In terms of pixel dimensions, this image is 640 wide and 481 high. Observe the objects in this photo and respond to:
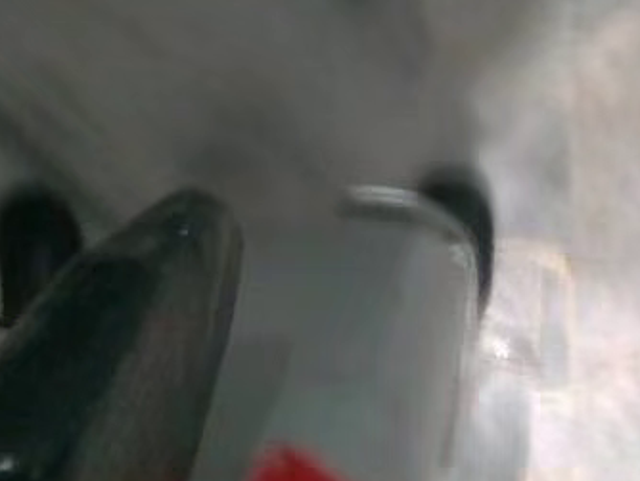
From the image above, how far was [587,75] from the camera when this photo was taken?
1.890 feet

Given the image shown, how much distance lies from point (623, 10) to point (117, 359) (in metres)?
0.587

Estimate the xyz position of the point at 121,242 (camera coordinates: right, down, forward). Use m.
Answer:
(-0.021, 0.000, 0.085)

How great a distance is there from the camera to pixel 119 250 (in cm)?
8.3

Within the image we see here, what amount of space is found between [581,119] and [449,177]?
0.112 m

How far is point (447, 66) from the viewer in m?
0.590

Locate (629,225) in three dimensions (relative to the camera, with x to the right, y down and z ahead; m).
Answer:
(0.241, -0.012, 0.589)

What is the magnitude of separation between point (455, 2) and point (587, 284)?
24.3 cm

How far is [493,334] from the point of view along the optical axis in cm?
61.2

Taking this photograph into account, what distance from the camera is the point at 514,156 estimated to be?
23.28 inches

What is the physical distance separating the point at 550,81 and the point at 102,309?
1.836ft

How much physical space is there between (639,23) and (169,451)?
0.582 metres

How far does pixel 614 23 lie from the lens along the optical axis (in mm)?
568

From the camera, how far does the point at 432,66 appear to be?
591mm

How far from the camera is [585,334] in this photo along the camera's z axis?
0.605 m

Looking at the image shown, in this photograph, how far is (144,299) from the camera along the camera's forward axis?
2.94 inches

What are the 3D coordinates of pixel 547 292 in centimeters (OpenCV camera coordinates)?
(17.8, 4.0, 60.3)
